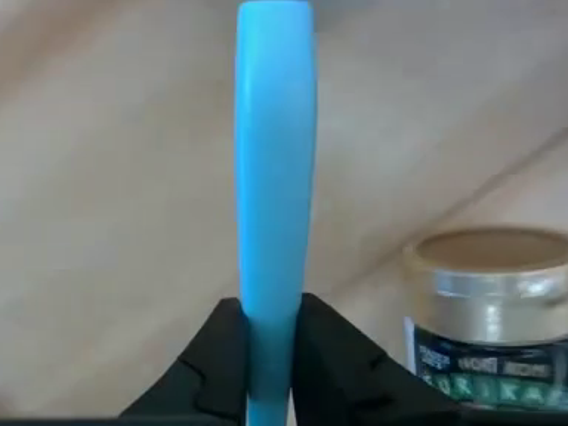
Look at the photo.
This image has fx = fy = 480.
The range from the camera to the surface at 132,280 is 19.2 centimeters.
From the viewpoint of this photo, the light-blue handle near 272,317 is 8.4 centimeters away.
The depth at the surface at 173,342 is 19.9 centimeters.
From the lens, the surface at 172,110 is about 18.3 centimeters away.
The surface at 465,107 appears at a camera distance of 20.1 centimeters.
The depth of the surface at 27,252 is 18.3 centimeters.
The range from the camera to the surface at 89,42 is 17.5 centimeters.
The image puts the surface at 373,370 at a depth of 7.2 centimeters.
